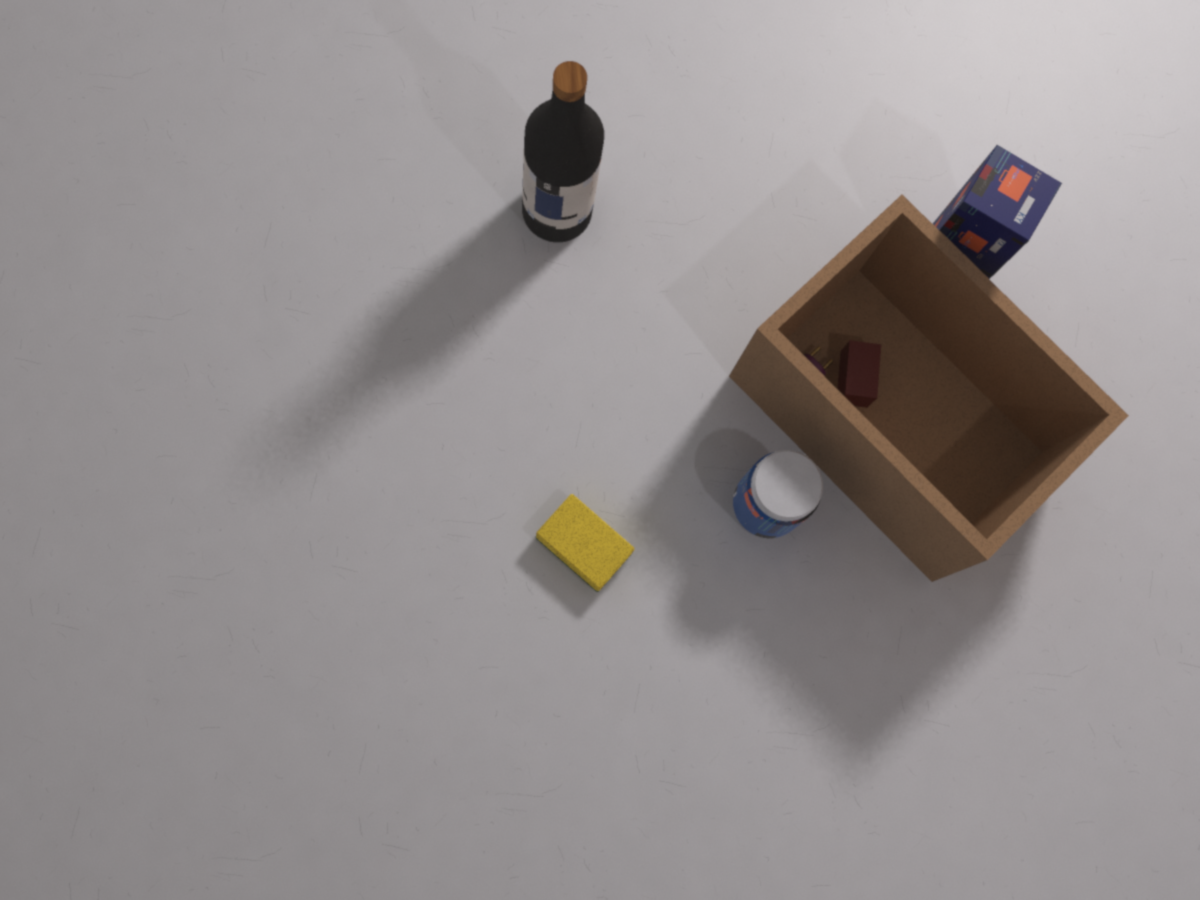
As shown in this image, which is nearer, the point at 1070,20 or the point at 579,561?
the point at 579,561

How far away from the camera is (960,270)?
4.358ft

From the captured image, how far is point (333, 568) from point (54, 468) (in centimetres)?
29.9

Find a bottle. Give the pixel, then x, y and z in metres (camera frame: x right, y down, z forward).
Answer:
(562, 159), at (-0.035, -0.270, 1.291)

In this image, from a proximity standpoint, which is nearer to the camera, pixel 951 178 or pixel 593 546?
pixel 593 546

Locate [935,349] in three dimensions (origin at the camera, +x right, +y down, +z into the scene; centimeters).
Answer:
(35.9, -10.8, 148.5)

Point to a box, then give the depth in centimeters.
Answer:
(997, 210), 128.5 centimeters

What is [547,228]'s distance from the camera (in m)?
1.449

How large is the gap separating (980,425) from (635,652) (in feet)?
1.442

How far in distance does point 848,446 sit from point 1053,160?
464 mm

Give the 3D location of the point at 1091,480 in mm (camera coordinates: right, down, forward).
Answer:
(520, 32, 1469)

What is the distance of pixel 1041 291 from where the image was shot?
59.46 inches

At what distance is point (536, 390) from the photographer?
144.9 centimetres

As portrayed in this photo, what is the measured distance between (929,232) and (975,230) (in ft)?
0.141

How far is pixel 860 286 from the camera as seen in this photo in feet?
4.902

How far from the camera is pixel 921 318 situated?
146.4 centimetres

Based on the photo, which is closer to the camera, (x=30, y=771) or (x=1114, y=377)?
(x=30, y=771)

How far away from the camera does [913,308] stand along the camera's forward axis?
4.795ft

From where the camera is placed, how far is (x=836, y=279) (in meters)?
1.365
